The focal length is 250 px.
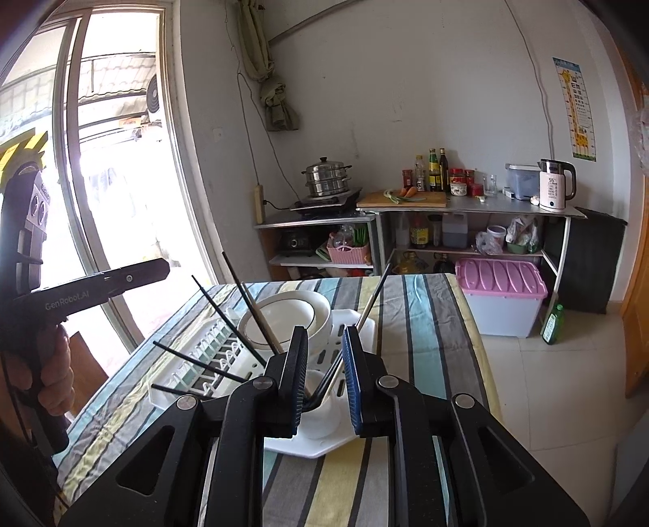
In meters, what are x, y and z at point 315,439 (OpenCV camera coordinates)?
(-0.009, 0.202, 0.252)

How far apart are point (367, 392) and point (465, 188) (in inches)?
56.48

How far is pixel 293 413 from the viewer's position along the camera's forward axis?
7.0 centimetres

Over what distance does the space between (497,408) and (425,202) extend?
98.9 cm

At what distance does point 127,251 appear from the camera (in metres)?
2.301

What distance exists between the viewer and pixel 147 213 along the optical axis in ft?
8.047

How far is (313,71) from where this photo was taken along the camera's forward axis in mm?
1295

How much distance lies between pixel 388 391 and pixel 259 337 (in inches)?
12.99

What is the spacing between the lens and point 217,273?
136.7cm

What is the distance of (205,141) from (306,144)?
733mm

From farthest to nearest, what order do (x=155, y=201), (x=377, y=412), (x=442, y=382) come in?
(x=155, y=201) > (x=442, y=382) > (x=377, y=412)

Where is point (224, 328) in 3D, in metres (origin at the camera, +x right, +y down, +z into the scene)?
(-0.218, 0.125, 0.515)

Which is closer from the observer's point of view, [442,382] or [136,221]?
[442,382]

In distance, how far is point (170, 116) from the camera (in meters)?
0.956

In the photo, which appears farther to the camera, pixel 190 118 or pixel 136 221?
pixel 136 221

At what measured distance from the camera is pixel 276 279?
5.525 ft

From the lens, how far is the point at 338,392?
1.028ft

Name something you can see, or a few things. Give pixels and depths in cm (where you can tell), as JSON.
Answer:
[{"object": "green bottle", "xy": [553, 324]}, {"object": "cup", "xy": [324, 417], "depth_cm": 24.5}, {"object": "pink-lidded bin", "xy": [501, 283], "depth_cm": 104.9}, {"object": "chopsticks", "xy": [243, 292]}]
